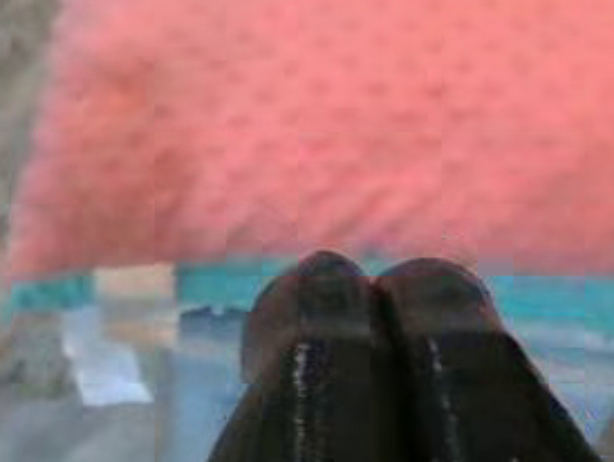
Q1. Determine the distance from pixel (61, 265) to pixel (476, 283). Answer in cm. Round it. Number only.
A1. 45

Q2. Give an estimate of the distance between pixel (505, 158) and pixel (355, 227). Answer in cm. Round it. Number only.
A2. 9

Q3. Depth reading at pixel (529, 117) (cm)? Round it. Number only.
A3. 48

